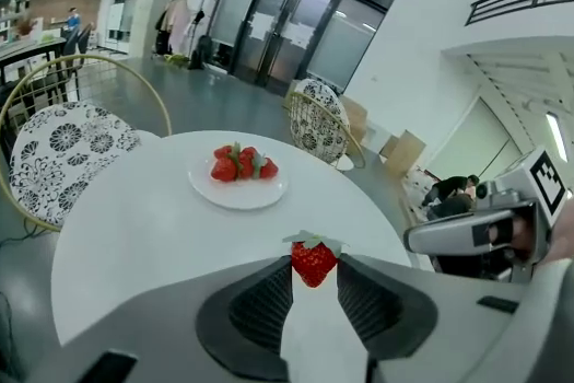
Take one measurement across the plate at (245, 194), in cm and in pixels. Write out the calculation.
Real span ~ 13.9 cm
Opposite edges: (190, 181), (288, 181)
Apparent span = 288 - 190 = 98 px
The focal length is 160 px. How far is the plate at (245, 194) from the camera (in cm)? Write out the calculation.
Distance = focal length * real span / apparent span = 160 * 13.9 / 98 = 22.7 cm
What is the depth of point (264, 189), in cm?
22.8
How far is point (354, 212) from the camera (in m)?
0.291
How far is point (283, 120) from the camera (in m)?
2.636
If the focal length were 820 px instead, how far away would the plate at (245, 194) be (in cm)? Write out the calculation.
Distance = focal length * real span / apparent span = 820 * 13.9 / 98 = 116.3 cm
